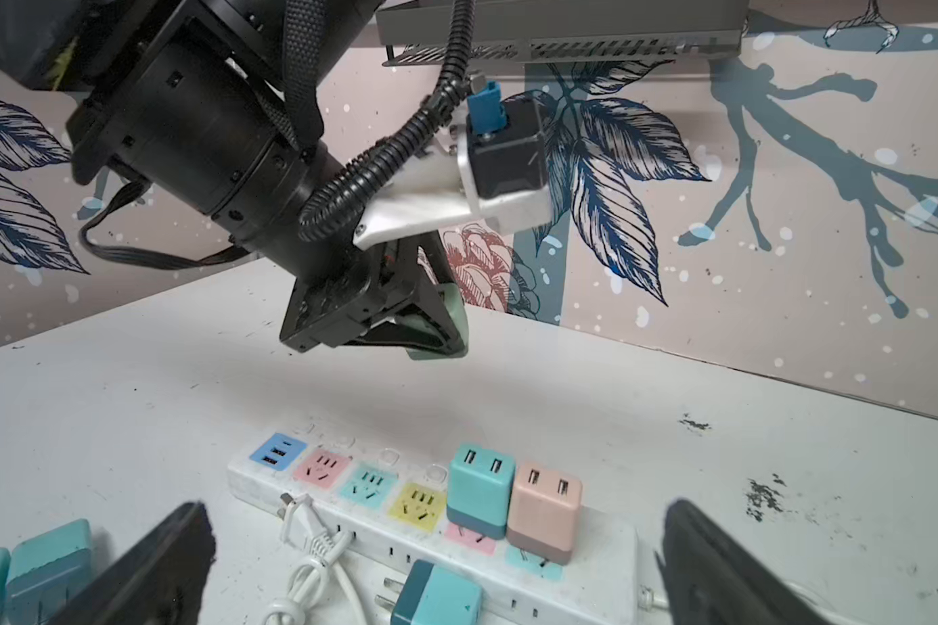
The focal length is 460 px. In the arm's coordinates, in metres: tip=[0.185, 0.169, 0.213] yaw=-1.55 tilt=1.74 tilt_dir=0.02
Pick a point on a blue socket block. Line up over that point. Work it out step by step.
Blue socket block: pixel (481, 470)
Spot straight below the gripper: below the picture
Offset right in the picture: about 0.036 m
Offset up in the picture: about 0.169 m
Picture right, in the arm's axes = (cos(yaw), sin(yaw)) = (cos(-1.55), sin(-1.55)) = (0.021, -1.000)
Picture up, in the arm's axes = (-sin(yaw), cos(yaw)) = (1.000, 0.021)
Move = offset right * picture right + offset up * picture up = 0.036 * (0.021, -1.000) + 0.169 * (1.000, 0.021) = (0.170, -0.032) m
Target = tip + move = (0.185, 0.169) + (0.170, -0.032) = (0.355, 0.137) m
Distance to move = sqrt(0.170^2 + (-0.032)^2) = 0.173 m
Lined up before the move (within 0.02 m)? 0.173 >= 0.02, so no
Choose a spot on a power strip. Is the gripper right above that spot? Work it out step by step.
Power strip: pixel (319, 459)
Spot straight below the gripper: below the picture
Offset right in the picture: about -0.085 m
Offset up in the picture: about 0.230 m
Picture right, in the arm's axes = (cos(yaw), sin(yaw)) = (cos(-1.55), sin(-1.55)) = (0.021, -1.000)
Picture up, in the arm's axes = (-sin(yaw), cos(yaw)) = (1.000, 0.021)
Move = offset right * picture right + offset up * picture up = -0.085 * (0.021, -1.000) + 0.230 * (1.000, 0.021) = (0.228, 0.090) m
Target = tip + move = (0.185, 0.169) + (0.228, 0.090) = (0.413, 0.259) m
Distance to move = sqrt(0.228^2 + 0.090^2) = 0.245 m
Lined up (within 0.02 m)? 0.245 >= 0.02, so no
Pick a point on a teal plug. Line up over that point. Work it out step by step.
Teal plug: pixel (436, 609)
Spot straight below the gripper: below the picture
Offset right in the picture: about 0.006 m
Offset up in the picture: about 0.120 m
Picture right, in the arm's axes = (cos(yaw), sin(yaw)) = (cos(-1.55), sin(-1.55)) = (0.021, -1.000)
Picture up, in the arm's axes = (-sin(yaw), cos(yaw)) = (1.000, 0.021)
Move = offset right * picture right + offset up * picture up = 0.006 * (0.021, -1.000) + 0.120 * (1.000, 0.021) = (0.120, -0.003) m
Target = tip + move = (0.185, 0.169) + (0.120, -0.003) = (0.305, 0.166) m
Distance to move = sqrt(0.120^2 + (-0.003)^2) = 0.120 m
Lined up before the move (within 0.02 m)? 0.120 >= 0.02, so no
